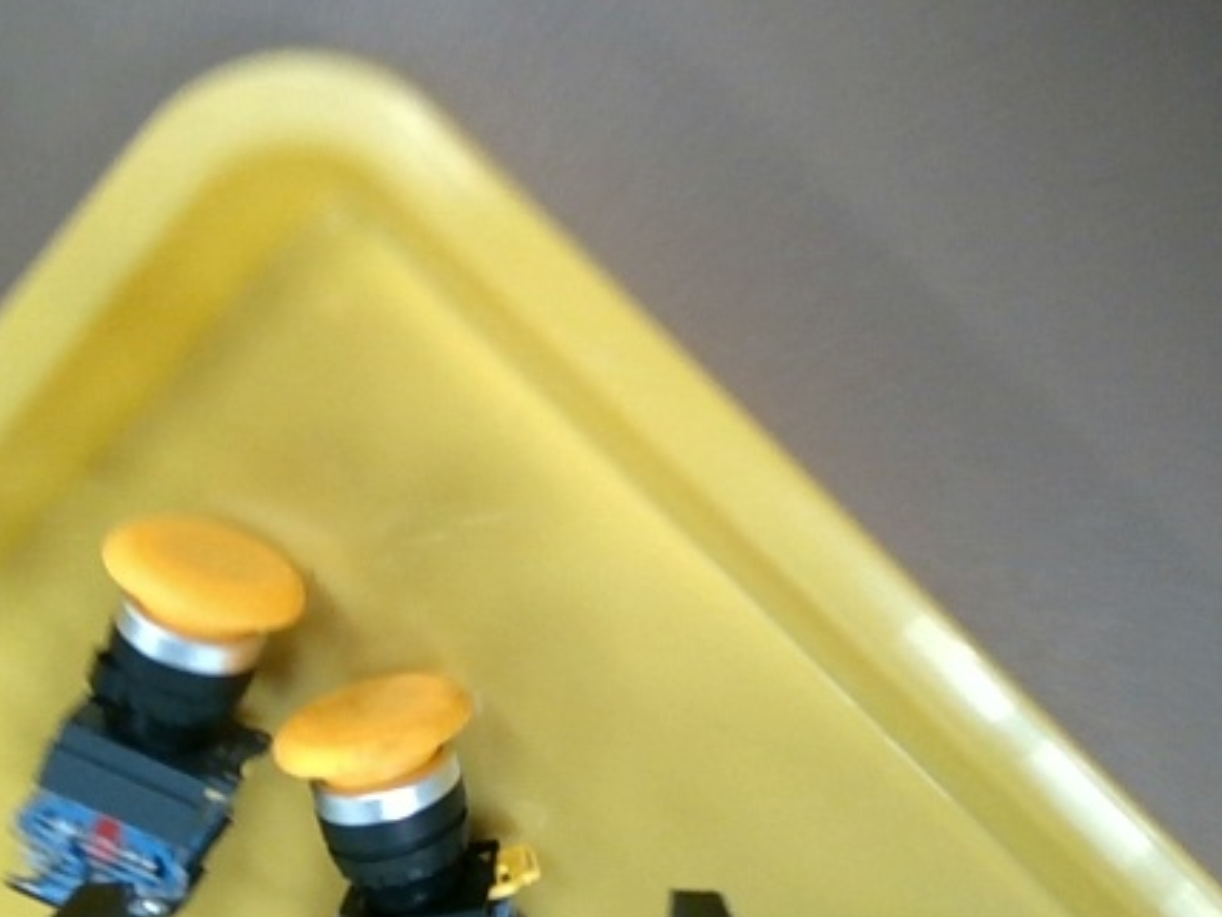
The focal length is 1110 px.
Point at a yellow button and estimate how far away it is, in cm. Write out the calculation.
Location: (204, 578)
Edges: (112, 577), (298, 577)
Apparent size = 298 - 112 = 186 px
True size ≈ 3.6 cm
Depth = focal length * true size / apparent size = 1110 * 3.6 / 186 = 21.5 cm
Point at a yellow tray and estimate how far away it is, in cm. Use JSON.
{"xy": [306, 329], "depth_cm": 22.7}
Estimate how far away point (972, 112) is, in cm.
20.5
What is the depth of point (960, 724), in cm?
20.5
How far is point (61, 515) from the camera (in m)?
0.241
